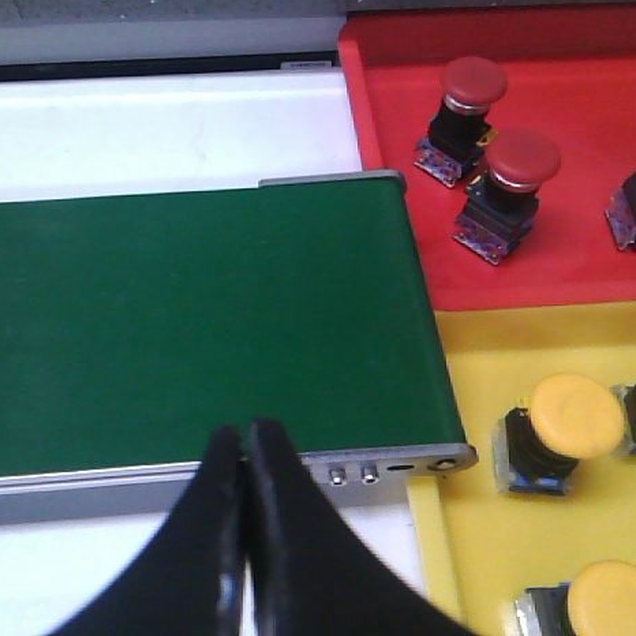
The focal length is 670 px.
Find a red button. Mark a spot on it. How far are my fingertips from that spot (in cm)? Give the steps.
Where the fingertips would meet: pixel (259, 477), depth ~ 11.7 cm
Red button: pixel (472, 79), depth ~ 38.9 cm
Ahead = object depth - fingertip depth = 38.9 - 11.7 = 27.2 cm
Right of the fingertips ~ 12.9 cm
Down from the fingertips ~ -15.4 cm
Straight-line distance = sqrt(ahead**2 + right**2 + down**2) = sqrt(27.2**2 + 12.9**2 + (-15.4)**2) = 33.8 cm
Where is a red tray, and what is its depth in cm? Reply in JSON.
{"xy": [594, 70], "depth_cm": 49.8}
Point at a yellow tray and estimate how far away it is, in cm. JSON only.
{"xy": [490, 543], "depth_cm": 32.5}
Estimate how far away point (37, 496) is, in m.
0.292
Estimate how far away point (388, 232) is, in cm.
34.3
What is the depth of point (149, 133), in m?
0.479
